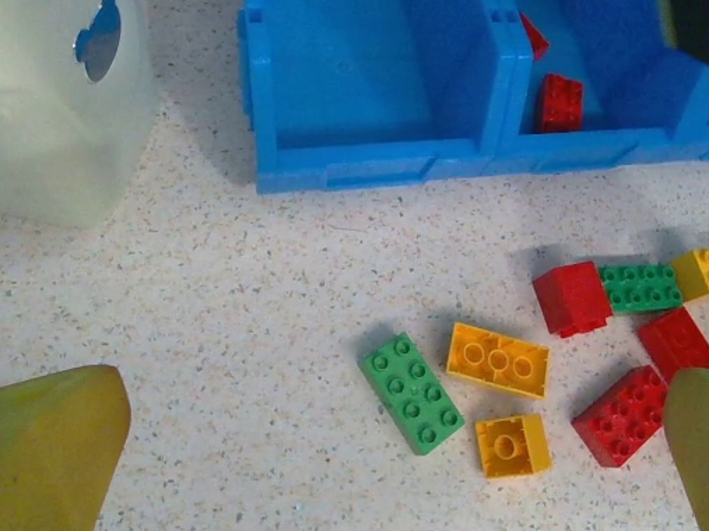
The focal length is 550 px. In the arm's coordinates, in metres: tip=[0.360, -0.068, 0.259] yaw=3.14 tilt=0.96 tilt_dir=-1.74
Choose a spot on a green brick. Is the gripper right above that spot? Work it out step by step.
Green brick: at (413, 391)
Spot straight below the gripper: (293, 449)
Error right in the picture ≈ 0.065 m
Error up in the picture ≈ 0.031 m
Picture right, in the arm's axes = (cos(yaw), sin(yaw)) = (cos(3.14), sin(3.14)) = (-1.000, 0.002)
Picture up, in the arm's axes = (-sin(yaw), cos(yaw)) = (-0.002, -1.000)
Move = error right × picture right + error up × picture up = 0.065 × (-1.000, 0.002) + 0.031 × (-0.002, -1.000) = (-0.065, -0.031) m
Goal = tip + move = (0.360, -0.068) + (-0.065, -0.031) = (0.295, -0.099) m
Distance to move = √((-0.065)² + (-0.031)²) = 0.072 m
Lined up (within 0.02 m)? 0.072 ≥ 0.02, so no
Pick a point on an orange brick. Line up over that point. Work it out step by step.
Orange brick: at (498, 361)
Spot straight below the gripper: (293, 449)
Error right in the picture ≈ 0.121 m
Error up in the picture ≈ 0.052 m
Picture right, in the arm's axes = (cos(yaw), sin(yaw)) = (cos(3.14), sin(3.14)) = (-1.000, 0.002)
Picture up, in the arm's axes = (-sin(yaw), cos(yaw)) = (-0.002, -1.000)
Move = error right × picture right + error up × picture up = 0.121 × (-1.000, 0.002) + 0.052 × (-0.002, -1.000) = (-0.121, -0.052) m
Goal = tip + move = (0.360, -0.068) + (-0.121, -0.052) = (0.239, -0.120) m
Distance to move = √((-0.121)² + (-0.052)²) = 0.132 m
Already lined up (within 0.02 m)? 0.132 ≥ 0.02, so no
